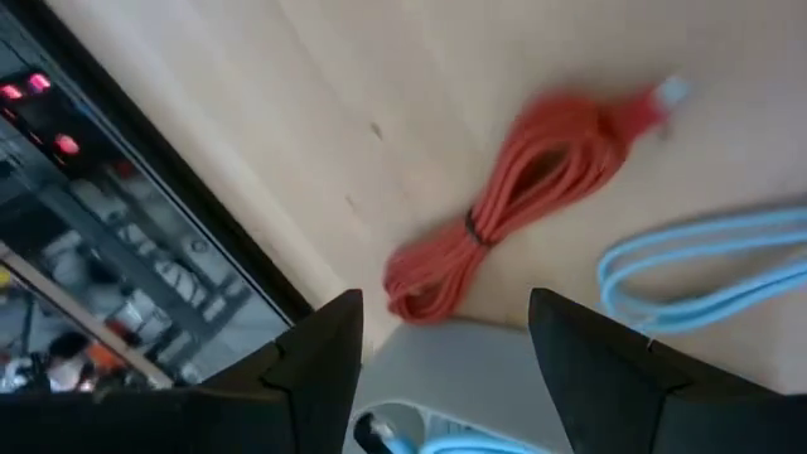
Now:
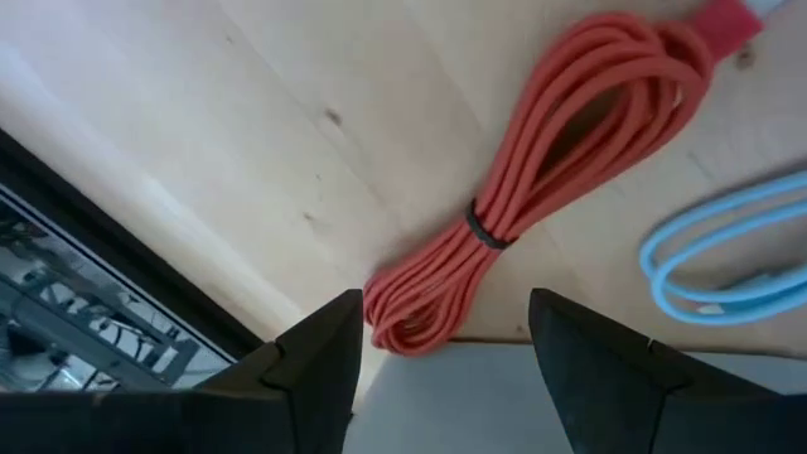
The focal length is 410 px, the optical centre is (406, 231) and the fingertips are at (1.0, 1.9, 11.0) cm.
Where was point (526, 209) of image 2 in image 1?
[502, 221]
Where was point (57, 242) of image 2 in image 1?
[145, 183]
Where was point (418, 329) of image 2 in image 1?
[423, 305]
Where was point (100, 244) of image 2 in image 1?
[182, 189]
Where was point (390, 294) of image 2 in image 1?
[404, 271]
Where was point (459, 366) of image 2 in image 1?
[454, 338]
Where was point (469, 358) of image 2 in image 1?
[463, 333]
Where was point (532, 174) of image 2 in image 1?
[507, 197]
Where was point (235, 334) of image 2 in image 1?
[280, 287]
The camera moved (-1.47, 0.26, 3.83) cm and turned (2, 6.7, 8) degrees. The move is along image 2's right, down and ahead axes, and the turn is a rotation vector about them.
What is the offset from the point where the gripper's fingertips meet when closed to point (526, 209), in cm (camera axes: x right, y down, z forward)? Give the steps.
Match in image 1: (502, 221)
Lens distortion: small
With the camera's turn undone = (502, 221) rotated by (-2, -6.7, -8) degrees = (451, 226)
Shift in x = 451 − 526 = -75 px
Pixels from centre = 451 − 406 = 45 px
Depth = (focal length × move right − pixels from centre × move ahead) / shift = (410 × (-1.47) − 45 × 3.83) / (-75) = (-602.7 − 172.35) / (-75) = -775.05 / (-75) = 10.3 cm
Right of the camera = (x − centre x) × depth / focal length = (526 − 406) × 10.3 / 410 = 3.0 cm
Down from the camera = (y − centre y) × depth / focal length = (209 − 231) × 10.3 / 410 = -0.6 cm
Offset = (right, down, depth) − fingertips = (3.0, -0.6, 10.3) − (1.0, 1.9, 11.0) = (2.0, -2.5, -0.7) cm
Would closing now pinch that exact spot? no
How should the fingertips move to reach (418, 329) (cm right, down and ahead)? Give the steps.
Match in image 1: (423, 305)
Lens distortion: small
With the camera's turn undone = (423, 305) rotated by (-2, -6.7, -8) degrees = (386, 320)
Shift in x = 386 − 418 = -32 px
Pixels from centre = 386 − 406 = -20 px
Depth = (focal length × move right − pixels from centre × move ahead) / shift = (410 × (-1.47) − (-20) × 3.83) / (-32) = (-602.7 − (-76.6)) / (-32) = -526.1 / (-32) = 16.4 cm
Right of the camera = (x − centre x) × depth / focal length = (418 − 406) × 16.4 / 410 = 0.5 cm
Down from the camera = (y − centre y) × depth / focal length = (329 − 231) × 16.4 / 410 = 3.9 cm
Offset = (right, down, depth) − fingertips = (0.5, 3.9, 16.4) − (1.0, 1.9, 11.0) = (-0.5, 2.0, 5.4) cm
Would closing now pinch that exact spot? no
